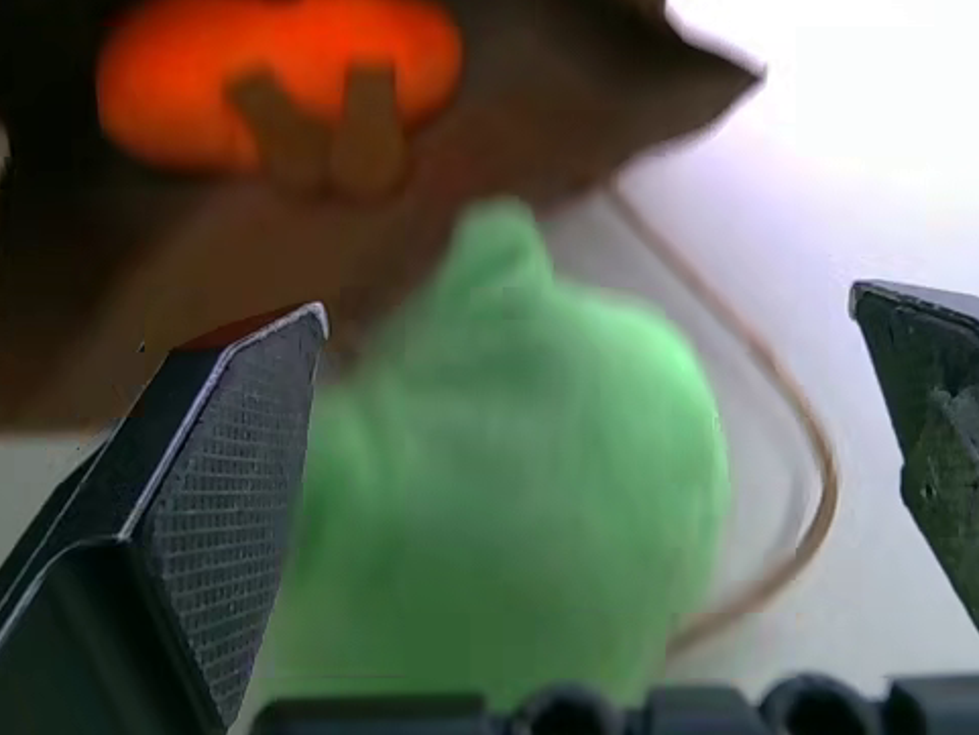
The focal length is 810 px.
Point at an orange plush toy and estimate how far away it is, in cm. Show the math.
Position in the image: (294, 76)
Edge pixels: (105, 47), (447, 101)
Apparent span = √((447 - 105)² + (101 - 47)²) = 346 px
True span ≈ 9.0 cm
Depth = focal length · true span / apparent span = 810 · 9.0 / 346 = 21.1 cm
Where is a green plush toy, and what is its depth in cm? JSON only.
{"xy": [509, 520], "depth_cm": 12.2}
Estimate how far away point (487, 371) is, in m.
0.133
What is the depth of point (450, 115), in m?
0.237
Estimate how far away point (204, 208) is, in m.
0.204
